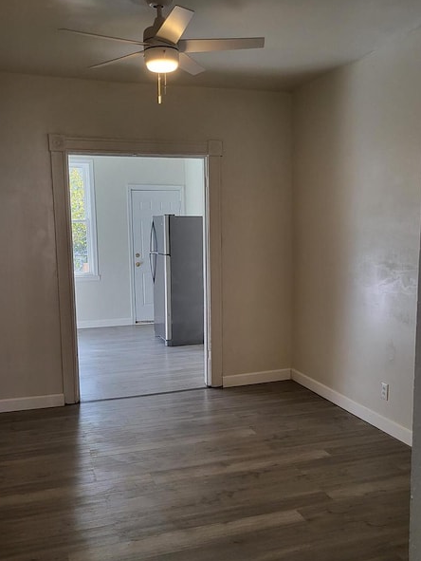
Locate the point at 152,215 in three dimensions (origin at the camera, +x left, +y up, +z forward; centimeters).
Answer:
(86, 96, 782)

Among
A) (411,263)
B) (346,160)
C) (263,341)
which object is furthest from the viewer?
(263,341)

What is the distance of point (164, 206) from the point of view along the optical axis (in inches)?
310

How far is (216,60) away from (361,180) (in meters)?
1.33

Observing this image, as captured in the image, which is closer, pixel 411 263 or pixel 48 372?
pixel 411 263

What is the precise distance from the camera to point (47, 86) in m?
4.15

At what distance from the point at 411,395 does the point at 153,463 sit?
1.70m

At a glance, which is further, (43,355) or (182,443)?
(43,355)

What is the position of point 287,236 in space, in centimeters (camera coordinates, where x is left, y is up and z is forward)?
(-71, 40, 485)

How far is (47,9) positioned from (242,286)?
2683mm

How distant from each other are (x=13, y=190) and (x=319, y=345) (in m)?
2.79

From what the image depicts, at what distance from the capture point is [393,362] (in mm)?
3559

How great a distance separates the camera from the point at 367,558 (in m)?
2.27

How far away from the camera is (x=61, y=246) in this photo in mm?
4264

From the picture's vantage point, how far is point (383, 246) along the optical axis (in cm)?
363

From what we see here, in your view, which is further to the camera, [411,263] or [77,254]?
[77,254]

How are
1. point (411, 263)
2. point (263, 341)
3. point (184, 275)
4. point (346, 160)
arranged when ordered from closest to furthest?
point (411, 263)
point (346, 160)
point (263, 341)
point (184, 275)

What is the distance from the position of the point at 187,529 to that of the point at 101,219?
5.63m

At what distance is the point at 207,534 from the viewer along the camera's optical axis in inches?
96.9

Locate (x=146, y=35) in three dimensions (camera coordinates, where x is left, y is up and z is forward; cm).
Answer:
(34, 128, 283)

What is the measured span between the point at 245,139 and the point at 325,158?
765 millimetres

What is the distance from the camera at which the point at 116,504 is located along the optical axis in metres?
2.75

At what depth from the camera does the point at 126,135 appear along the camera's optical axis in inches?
171
